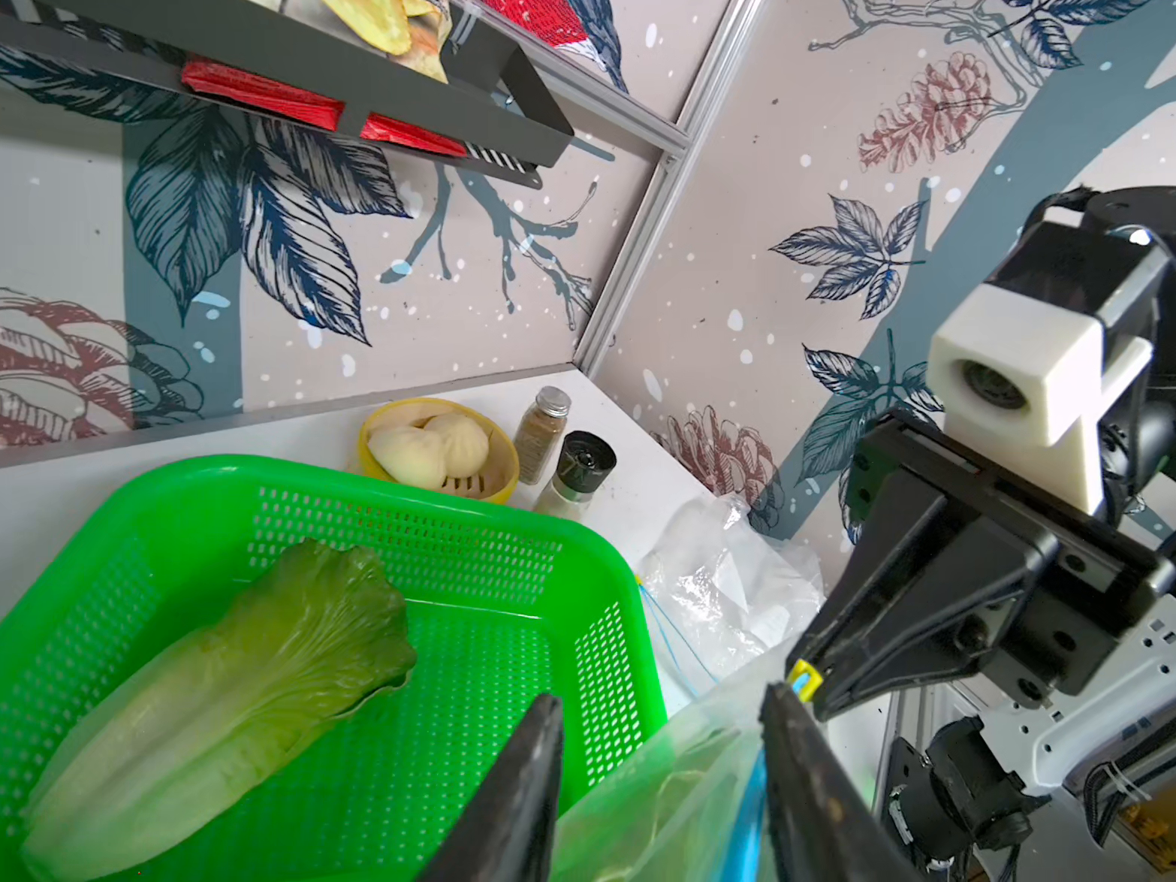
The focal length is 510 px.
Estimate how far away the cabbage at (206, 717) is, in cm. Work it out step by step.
Real size ≈ 8.6 cm
Opposite edges: (161, 653), (254, 785)
Size in the image = sqrt((254 - 161)^2 + (785 - 653)^2) = 161 px
Depth = focal length * real size / size in the image = 510 * 8.6 / 161 = 27.2 cm
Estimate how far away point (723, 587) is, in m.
0.657
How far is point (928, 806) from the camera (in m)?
0.502
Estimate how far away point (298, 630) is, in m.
0.298
